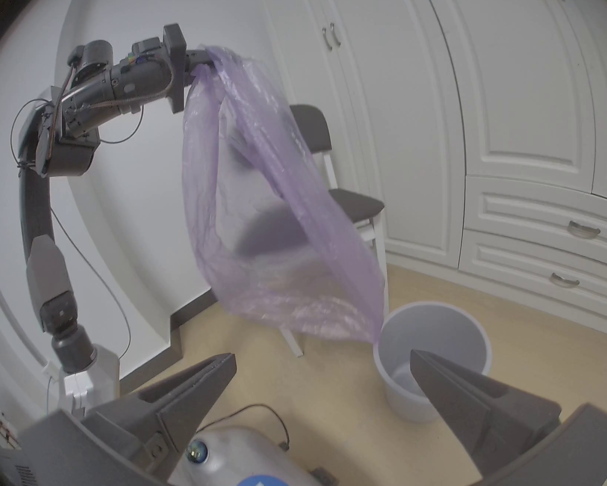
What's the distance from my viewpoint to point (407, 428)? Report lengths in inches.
11.7 in

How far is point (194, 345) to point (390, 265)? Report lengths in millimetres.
1060 mm

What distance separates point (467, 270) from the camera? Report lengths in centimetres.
57.6 cm

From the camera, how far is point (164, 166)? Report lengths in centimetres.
80.9 cm

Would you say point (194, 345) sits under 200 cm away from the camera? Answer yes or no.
yes

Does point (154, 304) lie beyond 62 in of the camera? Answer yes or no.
no

